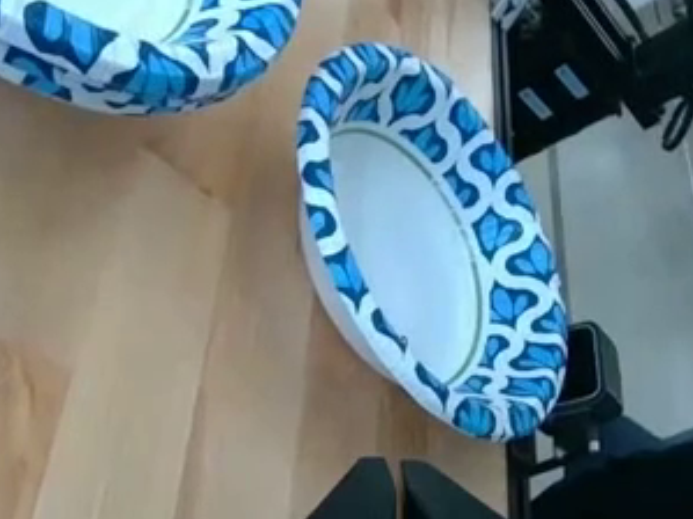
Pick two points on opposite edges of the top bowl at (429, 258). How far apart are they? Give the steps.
True span ≈ 17.0 cm
Opposite edges: (343, 52), (505, 439)
Apparent span = √((505 − 343)² + (439 − 52)²) = 420 px
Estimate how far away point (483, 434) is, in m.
0.298
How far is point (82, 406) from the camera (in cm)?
22.3
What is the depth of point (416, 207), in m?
0.384
